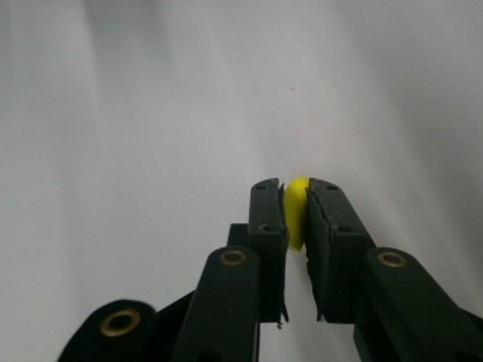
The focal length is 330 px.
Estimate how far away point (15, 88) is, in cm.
18.1
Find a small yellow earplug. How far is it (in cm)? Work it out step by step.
Location: (295, 199)
Edge pixels: (292, 248), (297, 177)
Span in the image = √((297 - 292)² + (248 - 177)²) = 71 px
Actual span ≈ 2.3 cm
Distance from the camera = focal length · actual span / span in the image = 330 · 2.3 / 71 = 10.7 cm
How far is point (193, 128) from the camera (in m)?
0.154
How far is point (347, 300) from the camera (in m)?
0.073
